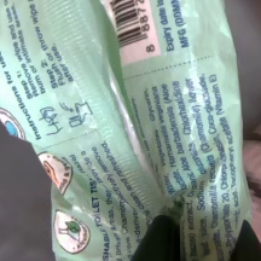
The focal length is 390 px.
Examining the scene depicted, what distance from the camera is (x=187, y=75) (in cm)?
8.5

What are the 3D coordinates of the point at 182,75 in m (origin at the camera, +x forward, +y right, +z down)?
(0.085, 0.012, -0.012)

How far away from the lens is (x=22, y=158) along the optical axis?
0.381 metres

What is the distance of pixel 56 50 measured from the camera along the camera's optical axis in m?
0.098

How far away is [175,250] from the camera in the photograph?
0.081 meters

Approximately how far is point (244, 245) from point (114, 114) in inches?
1.71

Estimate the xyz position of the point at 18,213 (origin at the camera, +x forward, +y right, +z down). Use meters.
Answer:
(0.382, -0.098, 0.074)

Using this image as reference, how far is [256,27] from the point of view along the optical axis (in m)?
0.341

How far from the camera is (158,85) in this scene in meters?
0.088

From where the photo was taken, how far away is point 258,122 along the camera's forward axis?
33.8 cm

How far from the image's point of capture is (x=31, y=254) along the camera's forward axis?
381mm

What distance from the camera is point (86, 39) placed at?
96 millimetres

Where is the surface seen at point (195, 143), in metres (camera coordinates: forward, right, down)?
(0.086, 0.014, 0.003)

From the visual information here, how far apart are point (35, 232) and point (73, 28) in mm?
315
